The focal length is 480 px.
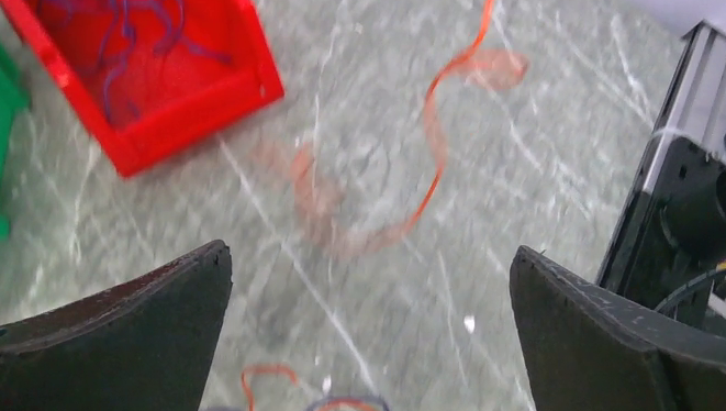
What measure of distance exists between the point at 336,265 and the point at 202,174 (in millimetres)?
112

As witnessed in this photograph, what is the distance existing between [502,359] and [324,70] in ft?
0.855

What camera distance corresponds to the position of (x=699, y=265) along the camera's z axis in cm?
37.0

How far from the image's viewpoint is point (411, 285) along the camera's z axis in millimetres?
333

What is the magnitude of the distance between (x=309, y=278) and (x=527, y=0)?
0.369 metres

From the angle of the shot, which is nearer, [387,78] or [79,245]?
[79,245]

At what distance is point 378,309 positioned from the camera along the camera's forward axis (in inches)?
12.67

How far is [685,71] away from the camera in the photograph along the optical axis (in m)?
0.487

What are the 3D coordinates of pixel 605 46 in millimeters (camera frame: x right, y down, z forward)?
(254, -166, 476)

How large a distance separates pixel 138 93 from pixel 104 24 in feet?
0.205

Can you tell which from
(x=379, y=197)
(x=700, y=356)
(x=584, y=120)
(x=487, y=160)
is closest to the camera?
(x=700, y=356)

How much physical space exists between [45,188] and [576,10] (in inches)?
19.88

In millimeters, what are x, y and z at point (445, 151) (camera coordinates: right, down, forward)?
(68, -44, 383)

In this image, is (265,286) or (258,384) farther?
(265,286)

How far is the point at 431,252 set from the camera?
1.134 feet

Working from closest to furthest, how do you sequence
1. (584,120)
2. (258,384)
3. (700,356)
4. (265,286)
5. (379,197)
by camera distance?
(700,356) < (258,384) < (265,286) < (379,197) < (584,120)

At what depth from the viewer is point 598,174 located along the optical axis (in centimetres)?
40.7

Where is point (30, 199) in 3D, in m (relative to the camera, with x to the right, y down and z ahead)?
(-0.207, -0.004, 0.305)

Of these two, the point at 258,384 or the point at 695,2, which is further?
the point at 695,2

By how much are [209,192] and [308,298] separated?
99mm

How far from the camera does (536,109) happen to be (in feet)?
1.383

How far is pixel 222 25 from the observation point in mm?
335

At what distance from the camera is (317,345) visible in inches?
12.02
